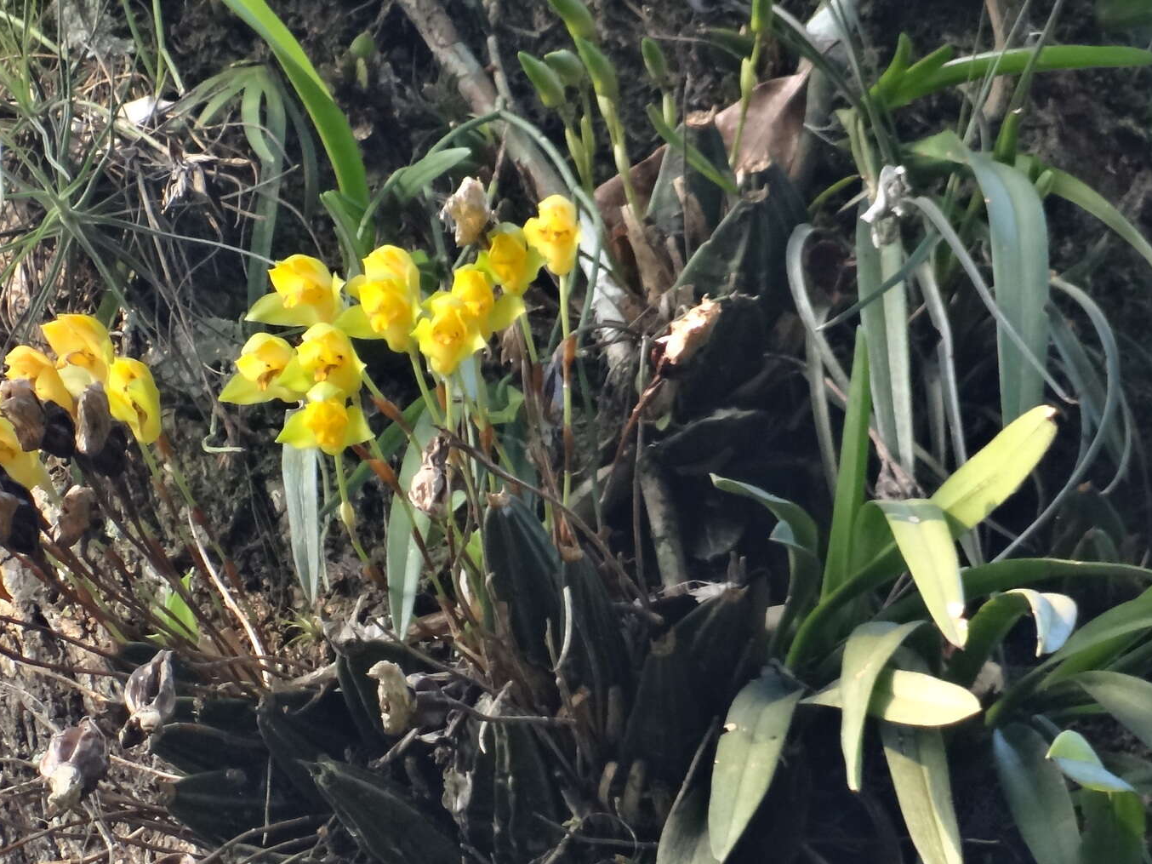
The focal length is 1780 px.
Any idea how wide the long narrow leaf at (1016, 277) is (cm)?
Just about 1.9cm.
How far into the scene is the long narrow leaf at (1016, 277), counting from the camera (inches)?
Its depth is about 26.0in.
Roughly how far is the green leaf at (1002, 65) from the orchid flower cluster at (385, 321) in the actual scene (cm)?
Approximately 29.0cm.
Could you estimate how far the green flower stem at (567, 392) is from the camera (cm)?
Its depth is about 64.7cm.
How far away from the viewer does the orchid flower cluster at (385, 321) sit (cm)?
62.8cm from the camera.
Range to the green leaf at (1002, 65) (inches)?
28.3in.
